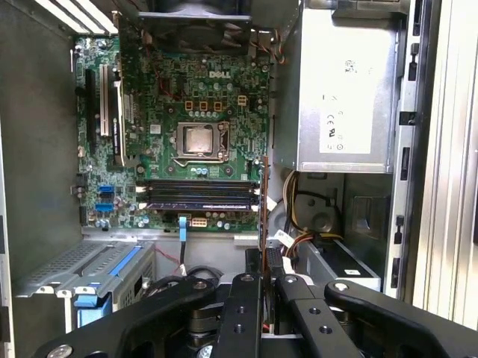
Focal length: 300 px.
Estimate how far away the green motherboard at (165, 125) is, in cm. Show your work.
True span: about 24.4 cm
Opposite edges: (78, 124), (268, 128)
Apparent span = sqrt((268 - 78)^2 + (128 - 124)^2) = 190 px
Distance = focal length * true span / apparent span = 300 * 24.4 / 190 = 38.5 cm
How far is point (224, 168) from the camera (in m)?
0.39
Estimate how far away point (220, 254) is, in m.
0.42
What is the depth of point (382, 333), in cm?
9.3
